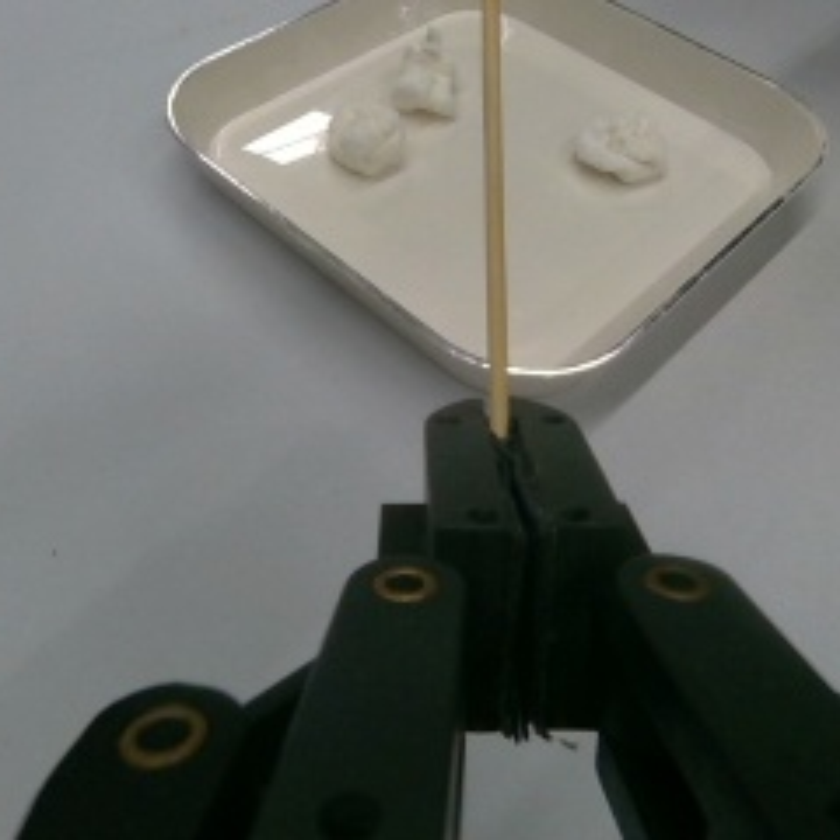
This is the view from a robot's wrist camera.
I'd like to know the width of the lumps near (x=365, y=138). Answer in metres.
Probably around 0.022 m.
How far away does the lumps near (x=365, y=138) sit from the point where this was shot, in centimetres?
Its depth is about 21.4 cm.
